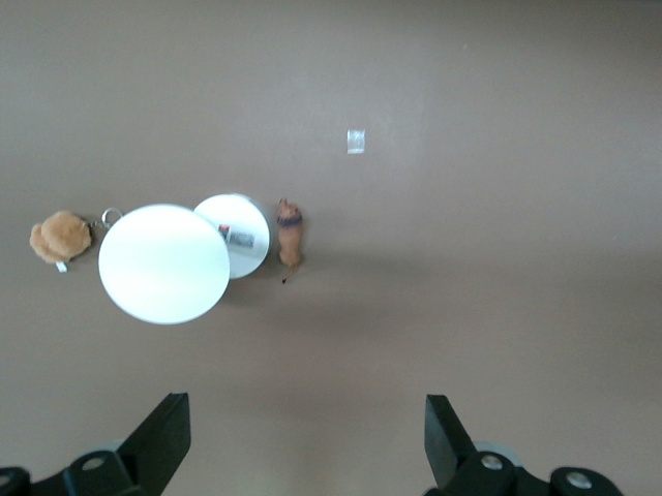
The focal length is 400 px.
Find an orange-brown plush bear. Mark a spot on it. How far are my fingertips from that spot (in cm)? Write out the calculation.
Where the fingertips would meet: pixel (309, 403), depth ≈ 16.4 cm
Orange-brown plush bear: pixel (60, 238), depth ≈ 54.8 cm
Ahead = object depth − fingertip depth = 54.8 − 16.4 = 38.4 cm
Right of the fingertips ≈ -36.7 cm
Down from the fingertips ≈ -8.2 cm
Straight-line distance = √(ahead² + right² + down²) = √(38.4² + (-36.7)² + (-8.2)²) = 53.7 cm
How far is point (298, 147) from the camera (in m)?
0.569
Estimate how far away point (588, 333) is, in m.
0.624
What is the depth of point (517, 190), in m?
0.582
